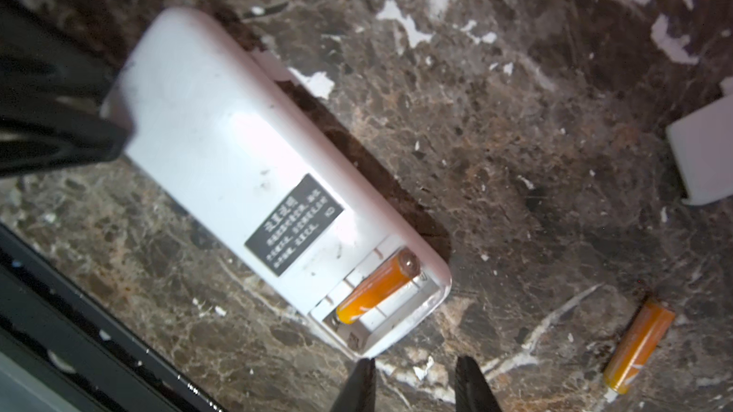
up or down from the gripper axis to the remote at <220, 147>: Up
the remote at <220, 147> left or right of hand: Left
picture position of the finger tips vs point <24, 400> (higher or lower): Higher
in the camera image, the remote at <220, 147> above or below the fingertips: Above
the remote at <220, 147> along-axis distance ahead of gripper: 1.6 in
